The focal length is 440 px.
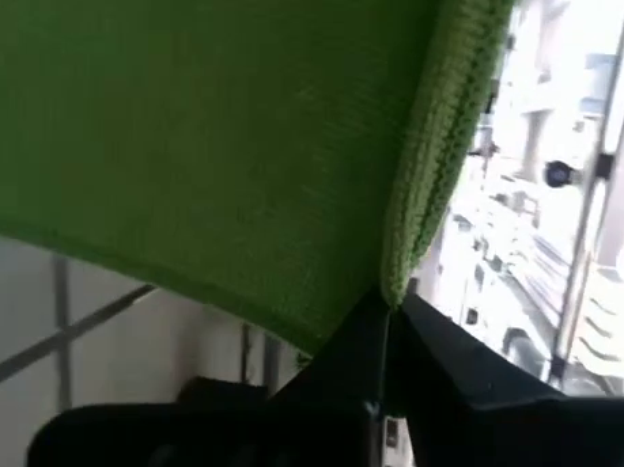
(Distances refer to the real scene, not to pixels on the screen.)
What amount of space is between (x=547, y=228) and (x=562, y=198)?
0.928ft

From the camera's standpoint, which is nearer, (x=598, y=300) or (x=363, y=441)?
(x=363, y=441)

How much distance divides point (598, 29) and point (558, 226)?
1529mm

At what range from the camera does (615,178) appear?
9.779 feet

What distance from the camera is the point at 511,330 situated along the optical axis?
368.9 cm

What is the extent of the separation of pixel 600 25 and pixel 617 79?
20.24 inches

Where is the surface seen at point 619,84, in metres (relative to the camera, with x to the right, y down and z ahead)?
(2.199, -1.067, 2.961)

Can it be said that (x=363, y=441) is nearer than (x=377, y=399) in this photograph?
Yes

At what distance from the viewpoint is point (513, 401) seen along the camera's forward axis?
5.4 cm

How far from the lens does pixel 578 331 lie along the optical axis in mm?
3110

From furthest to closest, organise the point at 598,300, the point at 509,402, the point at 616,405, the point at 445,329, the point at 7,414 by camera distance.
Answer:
1. the point at 598,300
2. the point at 7,414
3. the point at 445,329
4. the point at 509,402
5. the point at 616,405

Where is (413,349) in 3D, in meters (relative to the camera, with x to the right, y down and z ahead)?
(0.019, 0.021, 0.079)

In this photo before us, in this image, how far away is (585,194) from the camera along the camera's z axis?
316.4 centimetres

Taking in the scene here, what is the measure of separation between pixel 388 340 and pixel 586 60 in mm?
4052

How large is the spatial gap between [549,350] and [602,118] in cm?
182.7

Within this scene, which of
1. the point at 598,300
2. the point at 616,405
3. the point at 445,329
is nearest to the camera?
the point at 616,405

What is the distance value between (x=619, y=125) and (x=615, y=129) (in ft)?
0.119

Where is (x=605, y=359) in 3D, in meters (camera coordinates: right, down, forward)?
(2.048, 0.880, 2.889)

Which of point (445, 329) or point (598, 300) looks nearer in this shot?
point (445, 329)

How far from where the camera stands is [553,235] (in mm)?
3425

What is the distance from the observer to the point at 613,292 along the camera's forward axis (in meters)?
2.894

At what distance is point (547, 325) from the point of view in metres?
3.370

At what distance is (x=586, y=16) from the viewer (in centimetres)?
328.0
